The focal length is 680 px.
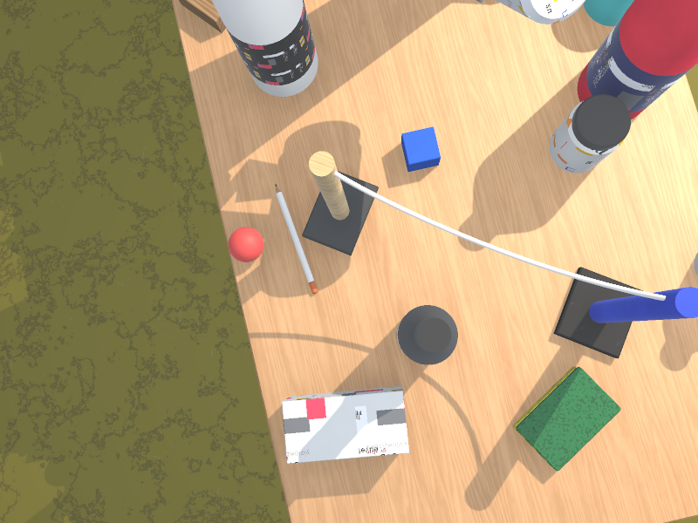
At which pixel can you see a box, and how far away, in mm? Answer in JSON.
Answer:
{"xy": [345, 424], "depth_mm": 747}

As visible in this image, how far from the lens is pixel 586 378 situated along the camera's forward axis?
2.565ft

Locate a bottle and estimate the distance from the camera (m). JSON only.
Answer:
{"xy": [427, 335], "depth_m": 0.593}

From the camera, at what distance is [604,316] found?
0.749 meters

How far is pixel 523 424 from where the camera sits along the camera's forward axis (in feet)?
2.560

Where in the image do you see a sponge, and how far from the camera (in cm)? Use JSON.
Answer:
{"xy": [566, 417], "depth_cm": 77.8}

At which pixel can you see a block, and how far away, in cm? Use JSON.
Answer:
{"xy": [420, 149], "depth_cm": 80.7}

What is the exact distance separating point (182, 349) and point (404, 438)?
842 mm

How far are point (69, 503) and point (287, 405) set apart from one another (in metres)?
0.944

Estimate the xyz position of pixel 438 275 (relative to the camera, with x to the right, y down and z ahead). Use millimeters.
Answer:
(109, 17, 829)

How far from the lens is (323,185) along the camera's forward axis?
0.637m

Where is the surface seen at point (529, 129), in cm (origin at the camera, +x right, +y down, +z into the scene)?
(22.2, -16.3, 84.2)

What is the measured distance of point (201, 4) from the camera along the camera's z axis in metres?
0.847

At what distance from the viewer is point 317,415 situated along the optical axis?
74.9 centimetres

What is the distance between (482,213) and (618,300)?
7.73 inches

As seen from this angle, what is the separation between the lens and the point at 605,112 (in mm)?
726

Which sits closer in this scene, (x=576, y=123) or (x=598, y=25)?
(x=576, y=123)

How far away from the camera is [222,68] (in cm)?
87.3

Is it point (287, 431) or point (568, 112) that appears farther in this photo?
point (568, 112)

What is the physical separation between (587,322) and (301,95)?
0.446 metres

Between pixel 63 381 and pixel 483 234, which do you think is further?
pixel 63 381
